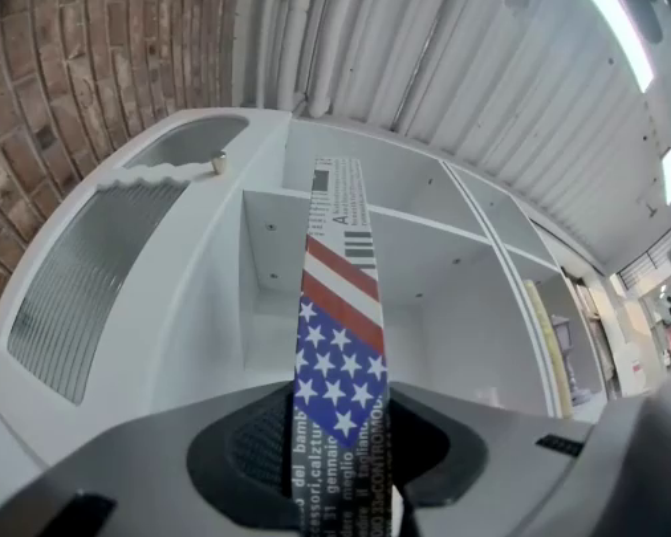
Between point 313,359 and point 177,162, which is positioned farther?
point 177,162

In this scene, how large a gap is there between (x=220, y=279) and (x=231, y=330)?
9.0 cm

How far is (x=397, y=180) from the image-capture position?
53.3cm

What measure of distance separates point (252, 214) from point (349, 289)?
0.213 m

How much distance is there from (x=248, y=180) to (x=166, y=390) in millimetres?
245

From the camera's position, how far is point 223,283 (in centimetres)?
21.0

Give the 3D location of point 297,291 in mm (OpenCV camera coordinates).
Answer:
(-79, 47, 413)

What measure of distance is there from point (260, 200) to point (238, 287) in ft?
0.397

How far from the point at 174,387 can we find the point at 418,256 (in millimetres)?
352

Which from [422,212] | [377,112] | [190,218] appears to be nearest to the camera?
[190,218]

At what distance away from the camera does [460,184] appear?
0.406m

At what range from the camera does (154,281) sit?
12.0 centimetres

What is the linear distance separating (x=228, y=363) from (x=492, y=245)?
448mm

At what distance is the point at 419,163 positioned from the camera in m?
0.489

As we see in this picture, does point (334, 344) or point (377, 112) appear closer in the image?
point (334, 344)

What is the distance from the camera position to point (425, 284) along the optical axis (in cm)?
38.9

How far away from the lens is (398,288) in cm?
40.3

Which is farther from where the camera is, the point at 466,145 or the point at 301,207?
the point at 466,145

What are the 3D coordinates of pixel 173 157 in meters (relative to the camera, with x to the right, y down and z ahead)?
(-0.291, -0.209, 0.281)

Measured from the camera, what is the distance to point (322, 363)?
0.290ft

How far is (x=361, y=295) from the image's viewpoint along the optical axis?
10.2cm

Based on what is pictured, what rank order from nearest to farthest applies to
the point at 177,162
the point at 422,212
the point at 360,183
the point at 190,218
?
1. the point at 360,183
2. the point at 190,218
3. the point at 177,162
4. the point at 422,212

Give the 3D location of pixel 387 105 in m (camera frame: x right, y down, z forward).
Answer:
(0.352, -1.105, 1.142)
